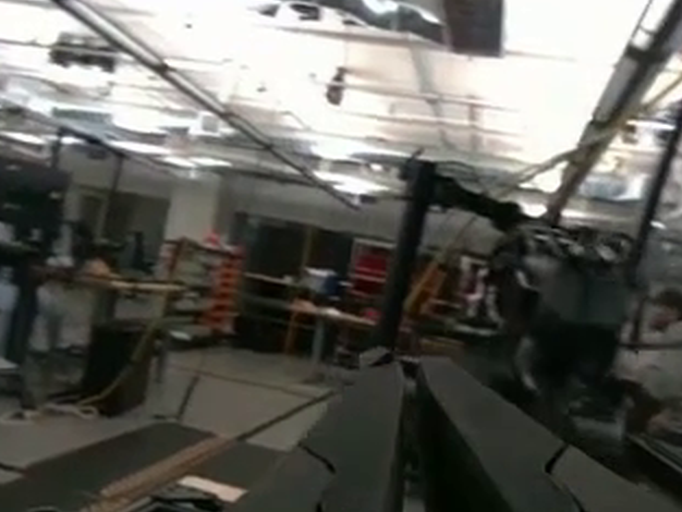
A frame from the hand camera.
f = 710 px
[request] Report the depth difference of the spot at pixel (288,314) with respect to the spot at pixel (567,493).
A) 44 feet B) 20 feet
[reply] B) 20 feet
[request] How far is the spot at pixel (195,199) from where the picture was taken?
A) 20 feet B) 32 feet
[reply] A) 20 feet
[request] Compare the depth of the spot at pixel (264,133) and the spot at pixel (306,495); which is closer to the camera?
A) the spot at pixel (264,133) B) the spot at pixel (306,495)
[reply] B) the spot at pixel (306,495)
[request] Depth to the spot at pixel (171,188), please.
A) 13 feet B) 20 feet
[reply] B) 20 feet
